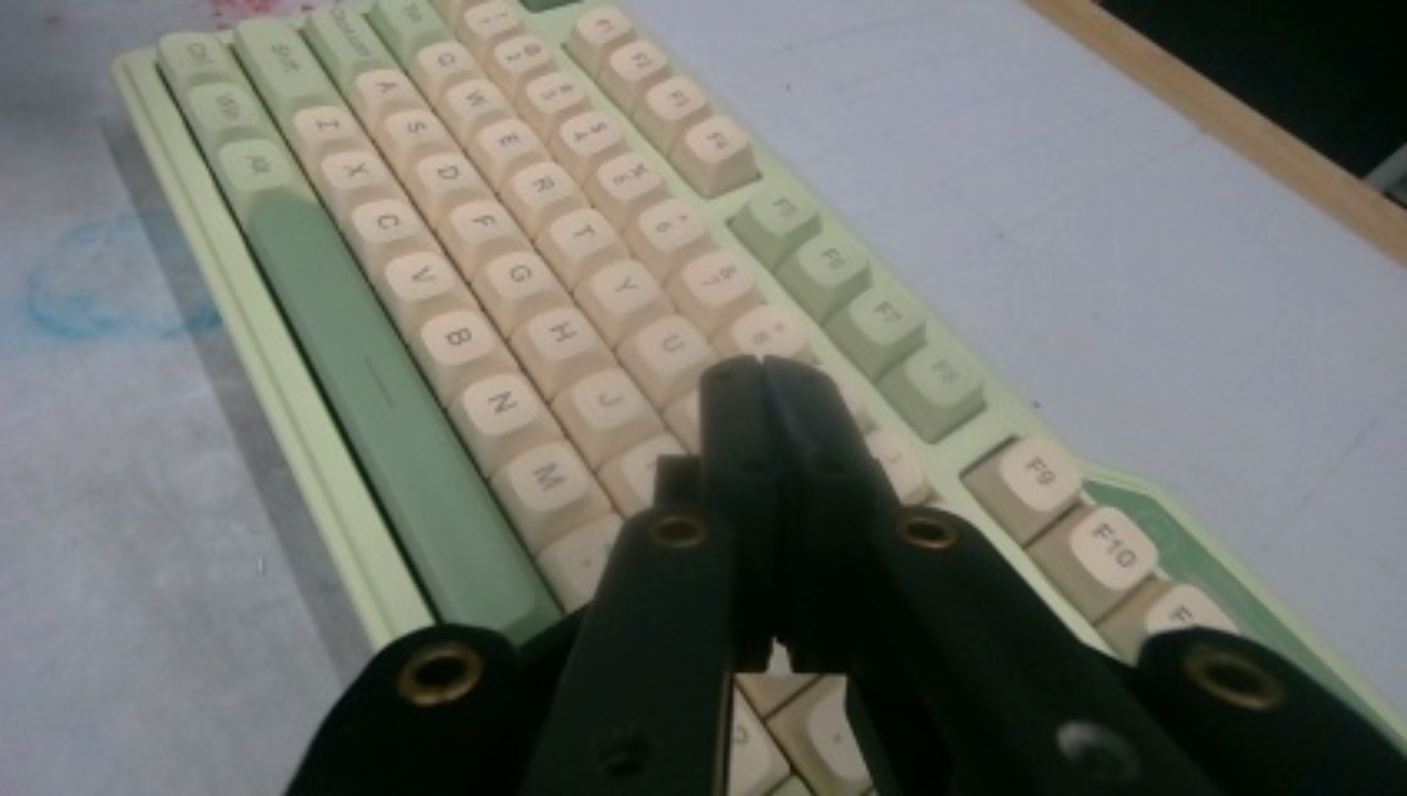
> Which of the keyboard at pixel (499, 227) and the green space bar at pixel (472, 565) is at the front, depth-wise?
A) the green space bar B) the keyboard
A)
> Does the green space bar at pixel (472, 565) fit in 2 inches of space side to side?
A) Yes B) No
A)
